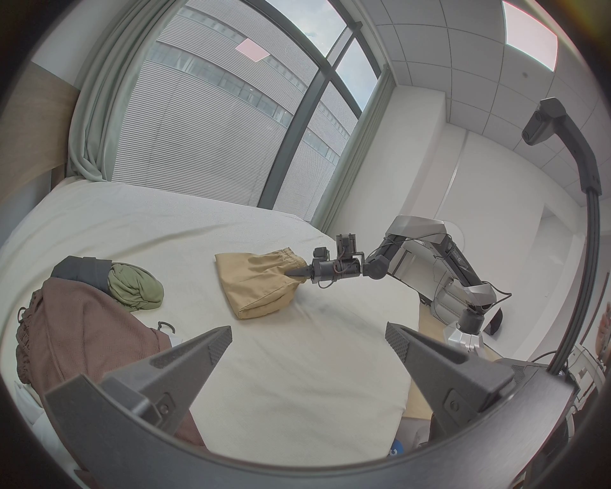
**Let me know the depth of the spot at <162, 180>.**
About 875 mm

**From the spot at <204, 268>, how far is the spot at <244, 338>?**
About 239 mm

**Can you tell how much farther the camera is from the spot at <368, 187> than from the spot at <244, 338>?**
About 1779 mm

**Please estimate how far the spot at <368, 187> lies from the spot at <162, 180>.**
About 2221 mm

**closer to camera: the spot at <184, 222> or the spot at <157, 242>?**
The spot at <157, 242>

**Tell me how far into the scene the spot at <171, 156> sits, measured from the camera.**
About 849 mm

